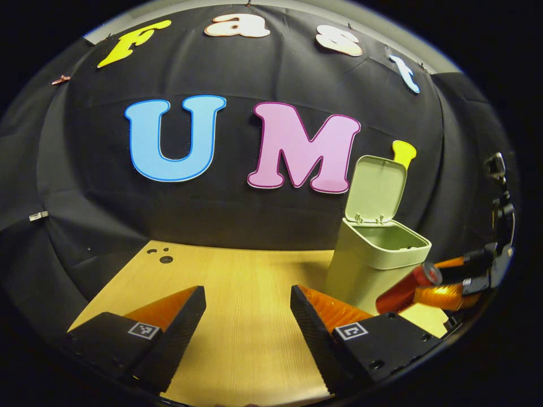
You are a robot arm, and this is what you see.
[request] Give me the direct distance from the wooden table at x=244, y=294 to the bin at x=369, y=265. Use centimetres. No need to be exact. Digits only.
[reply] 35
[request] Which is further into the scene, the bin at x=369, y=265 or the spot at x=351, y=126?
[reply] spot at x=351, y=126
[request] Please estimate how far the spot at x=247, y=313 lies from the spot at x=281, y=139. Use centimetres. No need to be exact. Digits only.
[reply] 57
